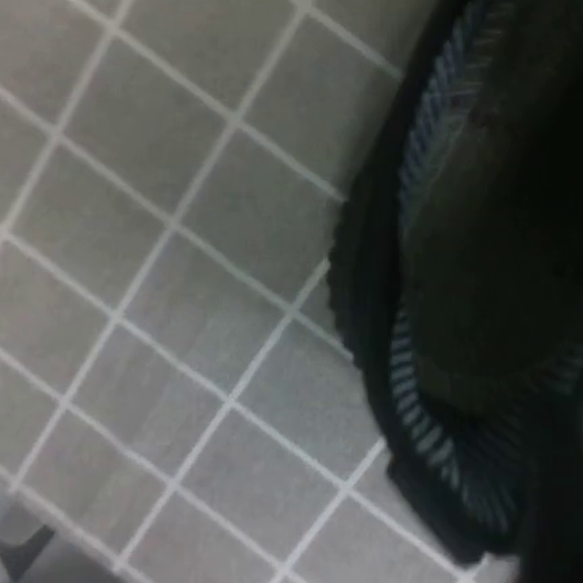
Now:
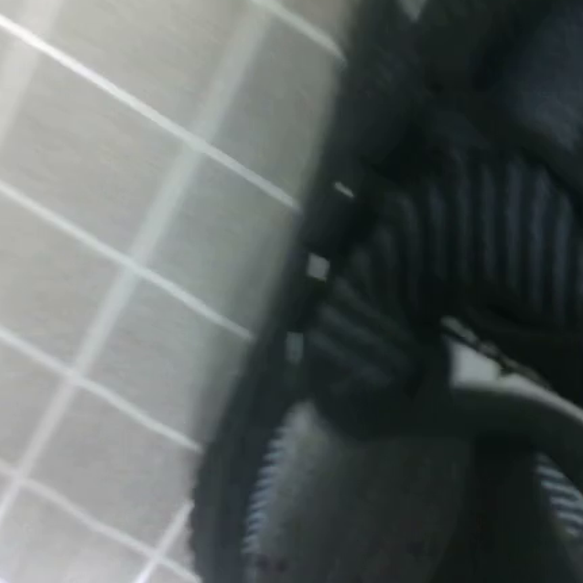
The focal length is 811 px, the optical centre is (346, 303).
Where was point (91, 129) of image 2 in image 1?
out of view
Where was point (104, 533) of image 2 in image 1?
[248, 284]
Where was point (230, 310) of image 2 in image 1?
[385, 52]
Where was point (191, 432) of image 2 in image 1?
[338, 180]
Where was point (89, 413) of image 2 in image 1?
[244, 159]
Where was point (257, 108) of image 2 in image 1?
out of view
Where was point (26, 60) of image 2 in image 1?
out of view
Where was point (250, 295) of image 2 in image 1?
[406, 36]
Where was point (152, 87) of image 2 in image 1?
out of view
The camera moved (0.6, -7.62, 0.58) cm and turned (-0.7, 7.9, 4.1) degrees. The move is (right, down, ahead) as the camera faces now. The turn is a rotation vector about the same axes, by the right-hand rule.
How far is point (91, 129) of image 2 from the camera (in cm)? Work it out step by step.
Same point in image 1: out of view, so can't triangulate
Depth by eye ≈ 21.6 cm
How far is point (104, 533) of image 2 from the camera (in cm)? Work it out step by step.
Same point in image 1: (248, 284)
Lens distortion: small
With the camera's turn undone = (248, 284) rotated by (0.7, -7.9, -4.1) degrees = (130, 285)
Disparity in y = 285 − 533 = -248 px
Pixels from centre = 285 − 303 = -18 px
Depth = (focal length × move down − pixels from centre × move ahead) / disparity = (811 × (-7.62) − (-18) × 0.58) / (-248) = (-6179.82 − (-10.44)) / (-248) = -6169.38 / (-248) = 24.9 cm
